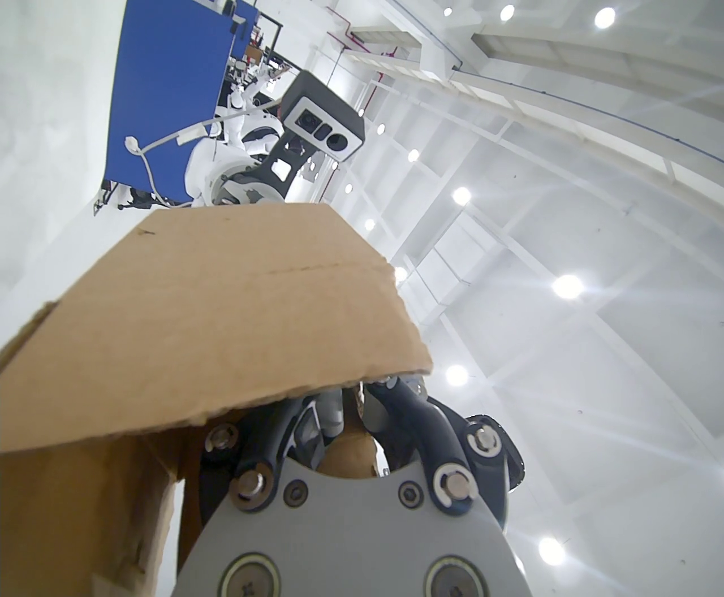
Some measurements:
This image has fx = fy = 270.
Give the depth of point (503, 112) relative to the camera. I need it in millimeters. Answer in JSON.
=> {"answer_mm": 5458}
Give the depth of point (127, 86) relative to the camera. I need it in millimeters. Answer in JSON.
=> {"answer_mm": 732}
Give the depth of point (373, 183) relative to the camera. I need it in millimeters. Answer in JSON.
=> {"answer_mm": 8862}
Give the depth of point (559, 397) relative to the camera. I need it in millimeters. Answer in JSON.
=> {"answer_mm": 4409}
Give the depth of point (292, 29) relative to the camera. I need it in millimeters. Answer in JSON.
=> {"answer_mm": 7138}
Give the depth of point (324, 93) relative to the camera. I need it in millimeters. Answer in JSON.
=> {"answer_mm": 199}
